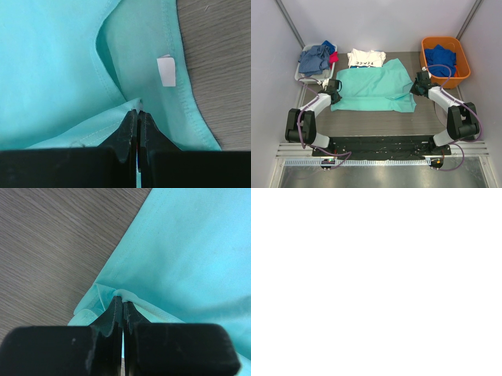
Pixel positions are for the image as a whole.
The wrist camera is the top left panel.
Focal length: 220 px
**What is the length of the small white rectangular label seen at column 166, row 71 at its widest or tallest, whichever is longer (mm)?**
~29 millimetres

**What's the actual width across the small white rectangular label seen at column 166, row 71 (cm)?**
~1.5 centimetres

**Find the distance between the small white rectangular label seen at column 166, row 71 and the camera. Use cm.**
~19.7 centimetres

